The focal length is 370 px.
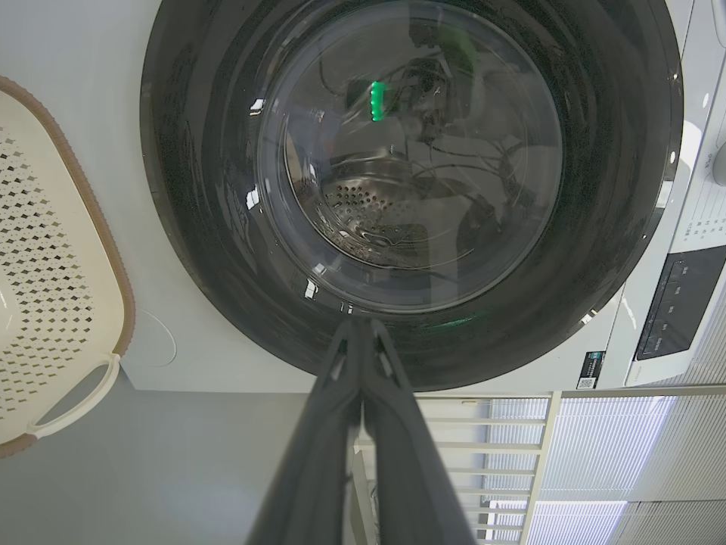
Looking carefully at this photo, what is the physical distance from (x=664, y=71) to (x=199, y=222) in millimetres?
410

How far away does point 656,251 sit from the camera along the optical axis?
361 mm

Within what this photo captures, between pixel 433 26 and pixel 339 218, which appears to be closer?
pixel 433 26

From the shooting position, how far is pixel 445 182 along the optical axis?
0.374 meters

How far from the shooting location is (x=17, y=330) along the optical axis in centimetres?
40.8

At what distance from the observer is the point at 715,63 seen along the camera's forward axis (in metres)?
0.277

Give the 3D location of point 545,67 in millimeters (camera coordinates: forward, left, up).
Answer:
(294, -151, 170)

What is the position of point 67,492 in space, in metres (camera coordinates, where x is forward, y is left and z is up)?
(0.471, 0.385, -0.287)

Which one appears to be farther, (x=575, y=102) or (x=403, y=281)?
(x=403, y=281)

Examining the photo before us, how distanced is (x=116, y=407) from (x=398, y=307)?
468 mm

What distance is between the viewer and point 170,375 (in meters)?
0.535

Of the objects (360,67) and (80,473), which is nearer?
(360,67)

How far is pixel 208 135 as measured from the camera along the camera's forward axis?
12.82 inches

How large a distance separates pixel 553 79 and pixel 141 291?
502 millimetres

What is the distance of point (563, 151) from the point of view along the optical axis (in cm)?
32.1

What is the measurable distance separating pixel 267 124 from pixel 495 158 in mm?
226

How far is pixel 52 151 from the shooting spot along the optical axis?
0.346 m

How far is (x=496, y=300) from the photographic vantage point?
38.4cm

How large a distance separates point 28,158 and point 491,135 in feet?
1.474

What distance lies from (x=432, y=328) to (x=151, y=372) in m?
0.415

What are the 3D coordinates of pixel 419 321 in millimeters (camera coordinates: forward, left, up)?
(406, -61, -54)
